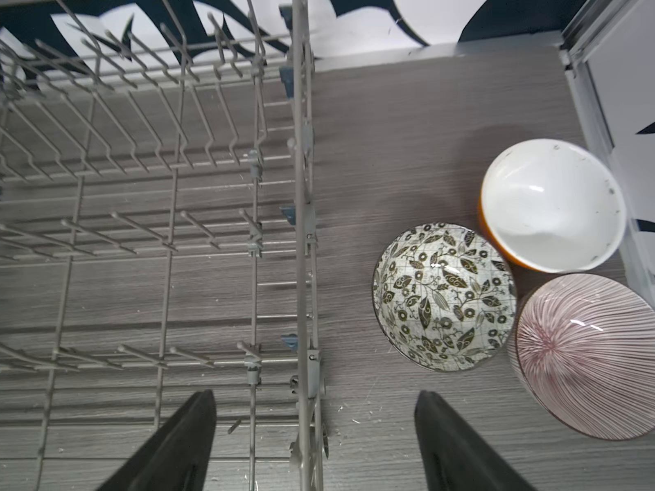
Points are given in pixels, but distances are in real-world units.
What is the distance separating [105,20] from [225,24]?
0.14m

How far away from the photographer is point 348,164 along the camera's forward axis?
32.2 cm

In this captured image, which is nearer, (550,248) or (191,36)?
(550,248)

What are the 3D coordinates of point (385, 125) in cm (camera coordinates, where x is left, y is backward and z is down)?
(-6.8, -33.1, -13.4)

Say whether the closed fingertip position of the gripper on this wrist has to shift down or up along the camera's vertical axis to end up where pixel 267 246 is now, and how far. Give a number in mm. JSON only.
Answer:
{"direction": "up", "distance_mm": 51}

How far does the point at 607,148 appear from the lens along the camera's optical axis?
348 mm

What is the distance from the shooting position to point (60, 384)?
285mm

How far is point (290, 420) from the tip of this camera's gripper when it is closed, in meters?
0.20

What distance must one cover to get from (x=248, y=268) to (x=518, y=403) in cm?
29.1

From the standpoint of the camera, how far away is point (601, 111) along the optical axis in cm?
34.7

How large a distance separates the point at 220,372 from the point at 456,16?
46.7 cm

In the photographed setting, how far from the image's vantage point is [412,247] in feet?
0.87

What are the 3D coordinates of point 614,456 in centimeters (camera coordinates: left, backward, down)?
(-25.1, -24.6, 17.2)

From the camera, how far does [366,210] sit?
307mm

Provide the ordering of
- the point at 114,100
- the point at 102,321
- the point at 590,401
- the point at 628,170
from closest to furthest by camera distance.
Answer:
the point at 590,401
the point at 102,321
the point at 628,170
the point at 114,100

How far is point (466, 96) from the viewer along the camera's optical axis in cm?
33.4

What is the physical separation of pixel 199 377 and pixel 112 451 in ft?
0.35

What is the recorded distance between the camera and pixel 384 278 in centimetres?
26.2

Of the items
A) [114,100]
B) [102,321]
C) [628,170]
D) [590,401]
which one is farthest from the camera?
[114,100]

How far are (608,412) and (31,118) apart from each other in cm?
70.7

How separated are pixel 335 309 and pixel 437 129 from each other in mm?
227

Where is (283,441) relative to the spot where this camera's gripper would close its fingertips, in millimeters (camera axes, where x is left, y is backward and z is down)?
(40, -164, 123)

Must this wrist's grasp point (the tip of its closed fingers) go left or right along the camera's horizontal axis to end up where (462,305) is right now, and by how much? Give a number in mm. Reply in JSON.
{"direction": "right", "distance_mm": 131}

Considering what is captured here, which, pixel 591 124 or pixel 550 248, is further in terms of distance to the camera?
pixel 591 124

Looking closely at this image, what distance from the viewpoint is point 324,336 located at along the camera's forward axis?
0.28 metres

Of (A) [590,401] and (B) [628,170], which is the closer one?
(A) [590,401]

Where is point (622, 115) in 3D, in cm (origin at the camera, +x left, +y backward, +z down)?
(-34.4, -33.1, -14.1)
